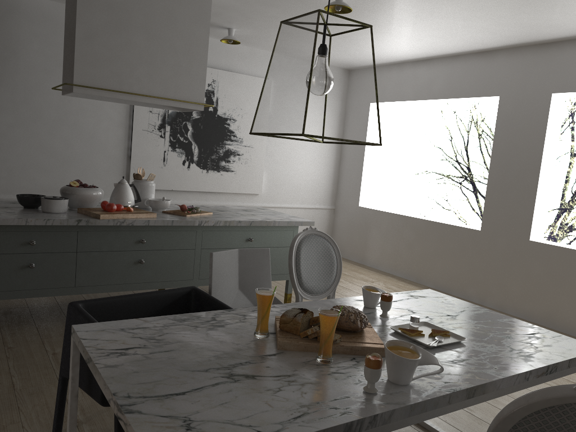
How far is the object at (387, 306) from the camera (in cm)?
207.2
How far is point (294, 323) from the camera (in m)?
1.69
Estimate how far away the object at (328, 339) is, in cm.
155.1
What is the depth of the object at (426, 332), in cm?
189.1
